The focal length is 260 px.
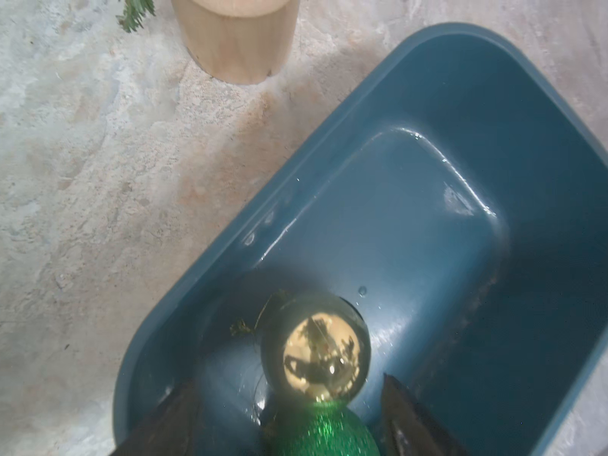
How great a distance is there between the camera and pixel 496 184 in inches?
7.25

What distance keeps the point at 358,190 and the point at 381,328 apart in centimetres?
8.8

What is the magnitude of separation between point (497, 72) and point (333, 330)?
161 millimetres

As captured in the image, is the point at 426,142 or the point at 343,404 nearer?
the point at 343,404

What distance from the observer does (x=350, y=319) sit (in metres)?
0.120

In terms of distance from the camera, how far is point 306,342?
118 mm

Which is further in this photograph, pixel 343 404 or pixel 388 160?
pixel 388 160

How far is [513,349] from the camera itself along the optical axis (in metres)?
0.152

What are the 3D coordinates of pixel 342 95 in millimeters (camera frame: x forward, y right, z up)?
(183, 26, 86)

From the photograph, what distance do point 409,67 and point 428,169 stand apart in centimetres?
7.4

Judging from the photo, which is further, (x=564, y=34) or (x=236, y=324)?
(x=564, y=34)

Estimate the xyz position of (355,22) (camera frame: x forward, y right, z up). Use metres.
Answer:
(0.190, 0.037, 0.138)

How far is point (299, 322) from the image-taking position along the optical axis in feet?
0.392

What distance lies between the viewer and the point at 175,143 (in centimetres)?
15.9

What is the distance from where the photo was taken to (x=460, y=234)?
7.40 inches

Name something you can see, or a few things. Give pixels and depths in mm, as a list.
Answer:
- short pale wooden stump (238, 39): 137 mm
- dark teal plastic tub (530, 118): 153 mm

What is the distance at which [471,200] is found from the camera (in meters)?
0.192

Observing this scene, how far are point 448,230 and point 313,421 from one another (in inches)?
5.79
